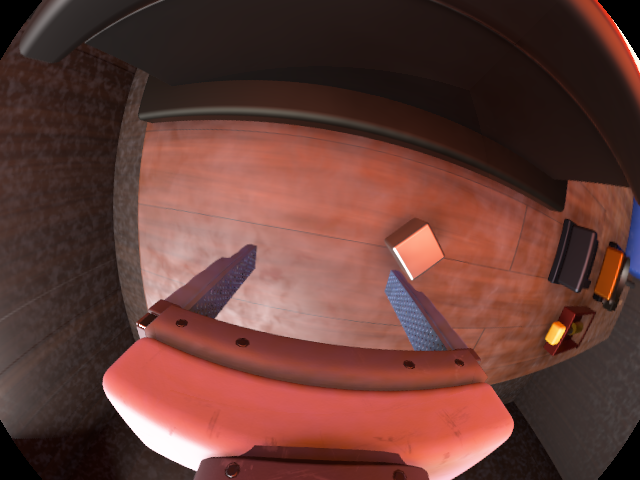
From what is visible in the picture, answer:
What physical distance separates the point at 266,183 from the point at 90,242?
5.476 ft

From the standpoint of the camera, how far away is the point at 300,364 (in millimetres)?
61

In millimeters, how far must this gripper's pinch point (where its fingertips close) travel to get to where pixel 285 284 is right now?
89

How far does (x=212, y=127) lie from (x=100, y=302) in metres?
1.836

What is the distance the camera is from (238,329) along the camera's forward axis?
0.071 metres

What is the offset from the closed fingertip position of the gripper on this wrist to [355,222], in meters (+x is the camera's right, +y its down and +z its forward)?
(0.039, -0.049, 0.049)

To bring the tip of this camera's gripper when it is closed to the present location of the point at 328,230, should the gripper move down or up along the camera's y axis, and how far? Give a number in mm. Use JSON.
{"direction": "up", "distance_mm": 39}

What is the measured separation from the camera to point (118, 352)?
1.173 meters

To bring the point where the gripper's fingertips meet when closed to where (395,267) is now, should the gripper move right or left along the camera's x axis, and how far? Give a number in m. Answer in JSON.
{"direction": "right", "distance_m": 0.093}

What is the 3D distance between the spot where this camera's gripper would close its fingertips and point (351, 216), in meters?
0.080

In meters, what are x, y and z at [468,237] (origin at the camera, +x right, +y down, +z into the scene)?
(0.202, -0.003, 0.255)

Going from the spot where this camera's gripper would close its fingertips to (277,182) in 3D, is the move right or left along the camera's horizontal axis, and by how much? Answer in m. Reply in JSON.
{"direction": "left", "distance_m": 0.052}

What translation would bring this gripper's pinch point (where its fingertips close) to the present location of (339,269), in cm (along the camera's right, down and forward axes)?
(2.1, 0.8, 6.3)

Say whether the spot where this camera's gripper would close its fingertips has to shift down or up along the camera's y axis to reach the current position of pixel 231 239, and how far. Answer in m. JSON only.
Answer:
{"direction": "up", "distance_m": 0.029}

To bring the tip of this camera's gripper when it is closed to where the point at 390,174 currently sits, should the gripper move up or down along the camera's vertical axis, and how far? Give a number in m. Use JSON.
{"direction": "up", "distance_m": 0.104}

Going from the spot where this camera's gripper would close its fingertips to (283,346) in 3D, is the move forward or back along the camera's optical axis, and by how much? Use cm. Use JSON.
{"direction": "back", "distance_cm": 13.9}

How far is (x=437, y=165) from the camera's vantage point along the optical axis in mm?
235

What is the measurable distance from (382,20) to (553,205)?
1.165 ft

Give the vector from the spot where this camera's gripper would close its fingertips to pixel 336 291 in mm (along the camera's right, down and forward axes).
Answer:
(19, 38, 70)

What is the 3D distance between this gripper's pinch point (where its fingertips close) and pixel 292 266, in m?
0.074
